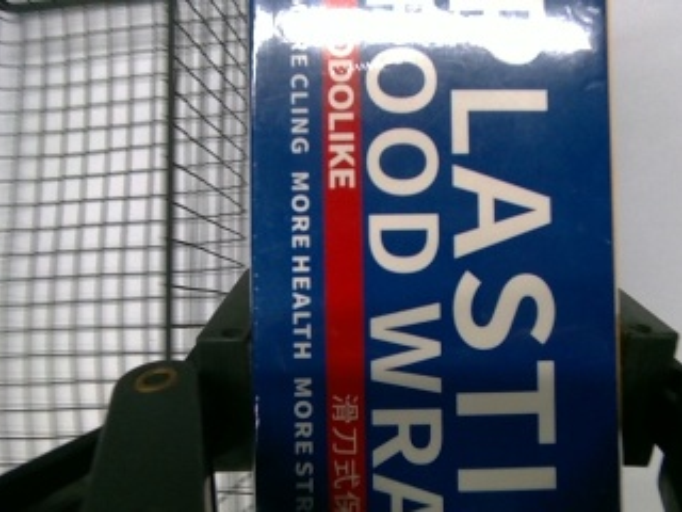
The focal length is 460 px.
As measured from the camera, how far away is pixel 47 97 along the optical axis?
10.28 inches

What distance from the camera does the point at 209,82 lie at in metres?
0.24

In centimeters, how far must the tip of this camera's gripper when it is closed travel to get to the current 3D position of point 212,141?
16.5

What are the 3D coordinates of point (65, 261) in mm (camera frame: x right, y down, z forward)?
(-141, 3, 249)

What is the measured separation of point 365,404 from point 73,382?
0.23 m

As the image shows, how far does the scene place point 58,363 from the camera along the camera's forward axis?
0.800 feet

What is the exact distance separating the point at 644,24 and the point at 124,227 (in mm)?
269

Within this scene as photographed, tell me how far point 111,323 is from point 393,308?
0.721ft

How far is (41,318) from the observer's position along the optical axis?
0.815 feet

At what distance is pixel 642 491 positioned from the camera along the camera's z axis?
0.19 metres

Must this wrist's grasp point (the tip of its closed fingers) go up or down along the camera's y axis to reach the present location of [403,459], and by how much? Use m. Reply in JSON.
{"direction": "down", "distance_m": 0.019}

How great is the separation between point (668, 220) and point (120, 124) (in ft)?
0.89

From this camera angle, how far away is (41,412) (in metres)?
0.24

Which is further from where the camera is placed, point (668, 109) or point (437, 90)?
point (668, 109)

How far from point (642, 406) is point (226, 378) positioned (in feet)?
0.20

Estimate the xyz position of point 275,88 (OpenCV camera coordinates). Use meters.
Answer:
(-0.008, -0.021, 0.059)

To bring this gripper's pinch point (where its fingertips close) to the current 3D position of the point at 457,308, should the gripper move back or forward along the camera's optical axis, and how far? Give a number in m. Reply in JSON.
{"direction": "back", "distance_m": 0.054}

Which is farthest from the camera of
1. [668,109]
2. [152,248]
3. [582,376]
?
[152,248]

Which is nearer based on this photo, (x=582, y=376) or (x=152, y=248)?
(x=582, y=376)

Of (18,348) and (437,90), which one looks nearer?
(437,90)

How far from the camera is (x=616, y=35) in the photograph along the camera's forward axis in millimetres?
203

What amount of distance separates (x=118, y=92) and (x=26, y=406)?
6.59 inches

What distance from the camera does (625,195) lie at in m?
0.20

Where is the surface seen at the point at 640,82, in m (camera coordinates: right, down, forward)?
(0.136, -0.079, 0.200)

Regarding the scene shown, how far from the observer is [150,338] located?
23.5 cm

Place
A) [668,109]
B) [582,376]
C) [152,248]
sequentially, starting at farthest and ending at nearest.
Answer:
[152,248]
[668,109]
[582,376]

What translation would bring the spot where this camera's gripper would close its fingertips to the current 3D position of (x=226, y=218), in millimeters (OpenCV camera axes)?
(-73, -25, 122)
